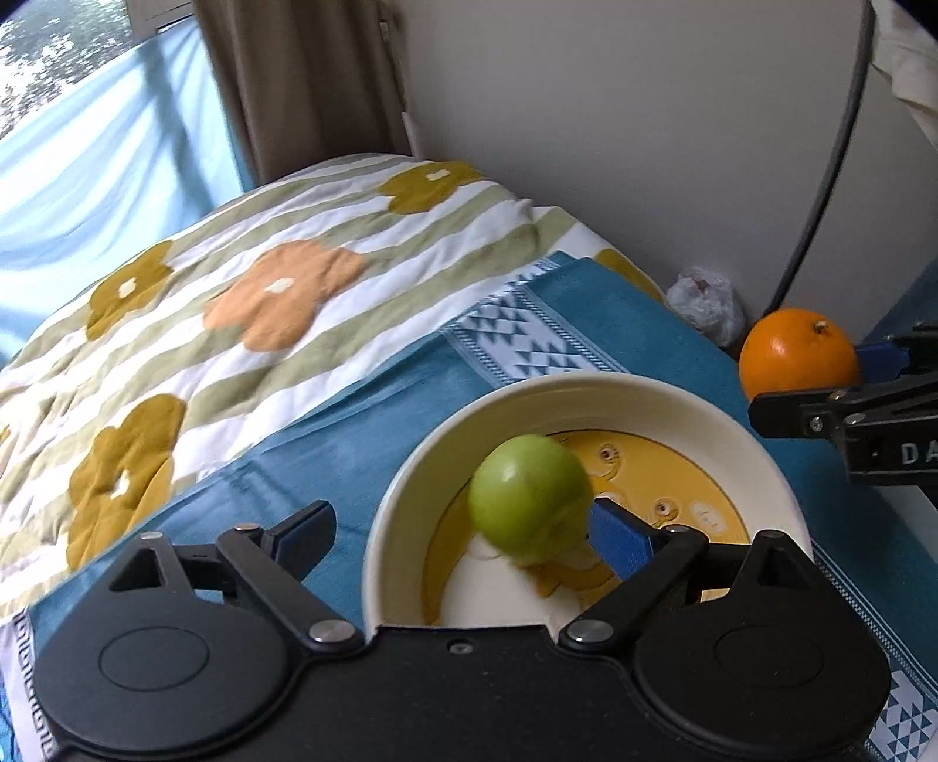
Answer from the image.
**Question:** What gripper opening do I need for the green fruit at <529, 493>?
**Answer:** Maybe 1.9 in.

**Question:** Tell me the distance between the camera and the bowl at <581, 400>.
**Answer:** Around 8.7 in.

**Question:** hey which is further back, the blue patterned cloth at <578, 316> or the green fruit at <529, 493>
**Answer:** That's the blue patterned cloth.

